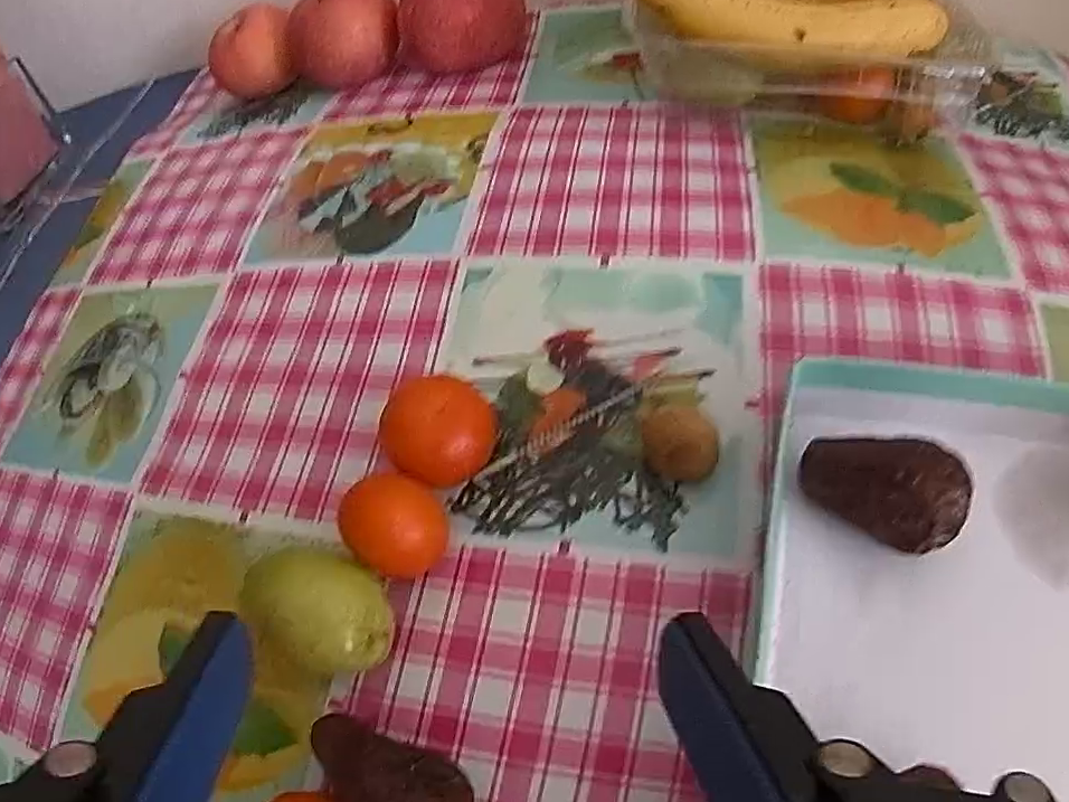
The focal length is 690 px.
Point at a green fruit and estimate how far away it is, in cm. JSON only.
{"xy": [313, 605], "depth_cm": 19.3}
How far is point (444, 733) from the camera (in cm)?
20.1
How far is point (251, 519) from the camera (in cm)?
25.9
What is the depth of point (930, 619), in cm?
16.9
